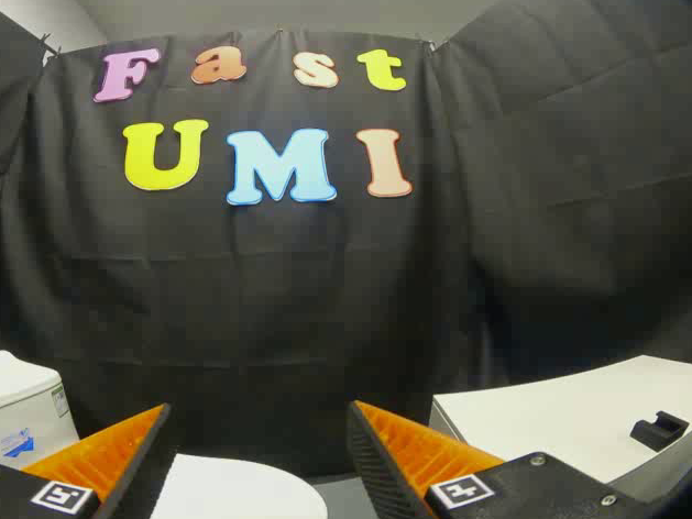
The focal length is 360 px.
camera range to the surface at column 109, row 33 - 81.7 inches
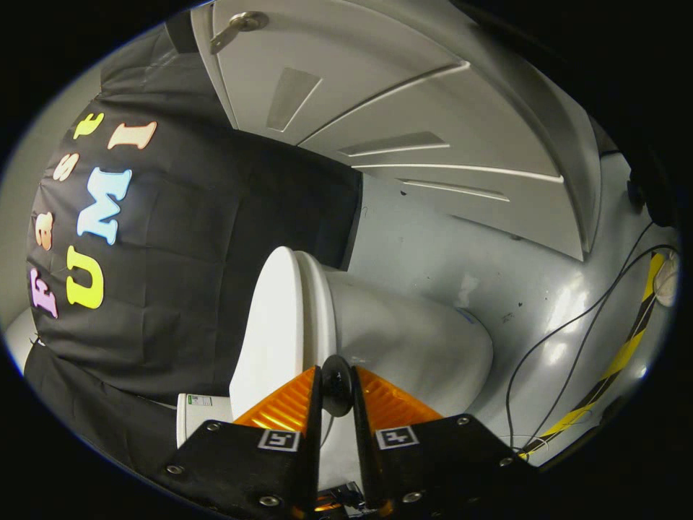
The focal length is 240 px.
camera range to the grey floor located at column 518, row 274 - 17.0 inches
